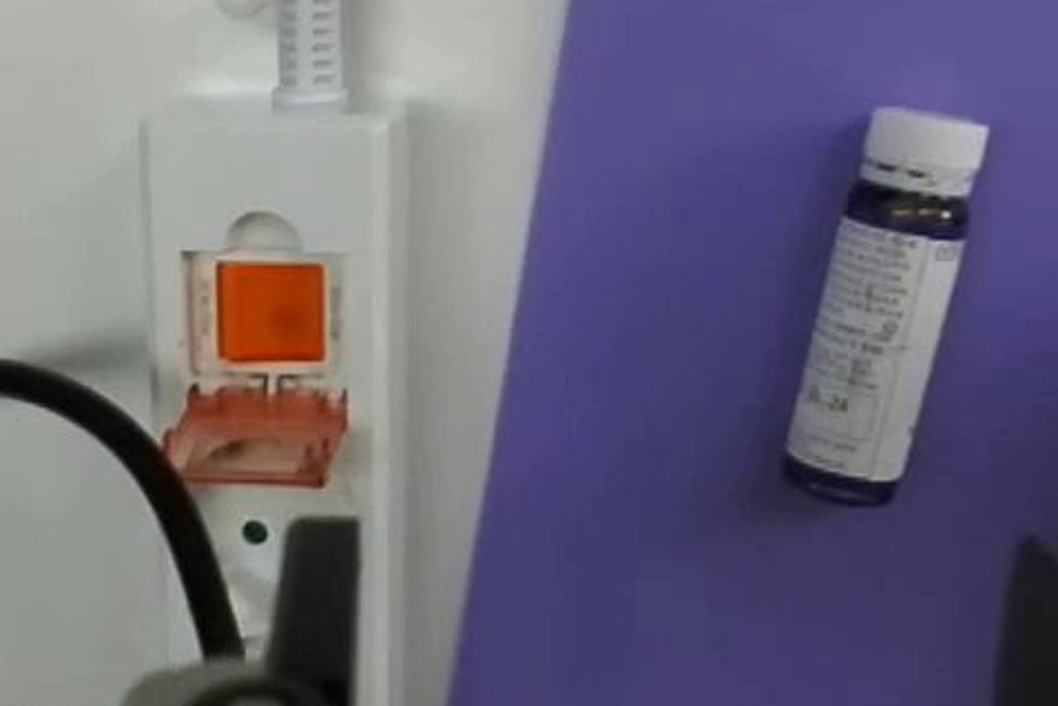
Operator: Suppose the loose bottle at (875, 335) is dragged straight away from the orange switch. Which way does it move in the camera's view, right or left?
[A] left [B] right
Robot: B
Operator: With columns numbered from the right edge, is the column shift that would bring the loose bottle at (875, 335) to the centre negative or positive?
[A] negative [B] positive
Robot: B
